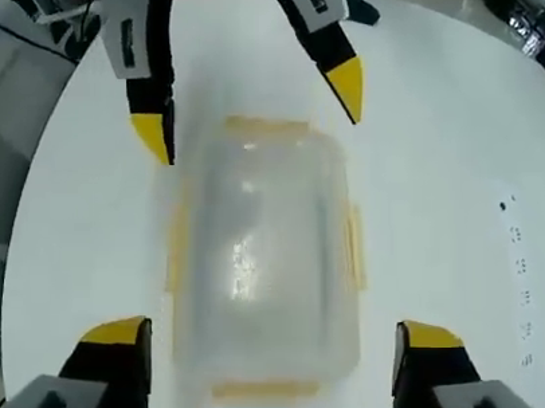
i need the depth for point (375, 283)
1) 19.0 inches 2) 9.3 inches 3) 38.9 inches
2)
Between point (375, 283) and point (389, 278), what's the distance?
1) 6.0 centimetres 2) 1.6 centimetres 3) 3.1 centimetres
2)
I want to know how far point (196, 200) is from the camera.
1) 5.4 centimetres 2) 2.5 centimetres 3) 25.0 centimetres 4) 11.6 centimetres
3)
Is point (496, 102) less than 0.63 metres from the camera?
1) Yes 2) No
1)
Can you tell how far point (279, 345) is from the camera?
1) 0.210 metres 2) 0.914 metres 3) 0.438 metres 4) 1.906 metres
1)
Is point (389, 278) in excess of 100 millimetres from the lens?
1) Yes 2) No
1)
